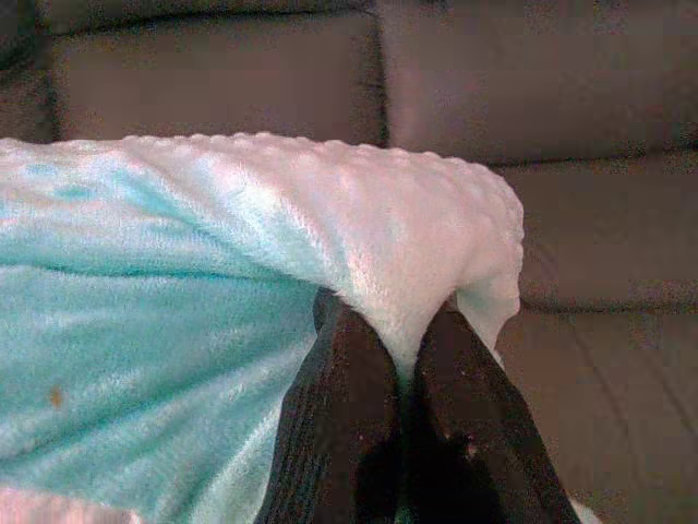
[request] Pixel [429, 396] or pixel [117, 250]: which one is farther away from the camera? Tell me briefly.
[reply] Pixel [117, 250], I'd say.
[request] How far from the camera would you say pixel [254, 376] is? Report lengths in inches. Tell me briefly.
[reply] 3.9 inches.
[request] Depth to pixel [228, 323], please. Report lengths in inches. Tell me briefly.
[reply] I'd say 4.0 inches.
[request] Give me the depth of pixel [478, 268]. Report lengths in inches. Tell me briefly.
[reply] About 4.0 inches.
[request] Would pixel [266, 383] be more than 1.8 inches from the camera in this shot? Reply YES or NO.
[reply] YES
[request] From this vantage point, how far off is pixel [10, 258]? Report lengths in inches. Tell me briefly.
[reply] It's 4.0 inches away.
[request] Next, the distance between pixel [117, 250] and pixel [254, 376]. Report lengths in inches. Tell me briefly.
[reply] Somewhere around 1.7 inches.
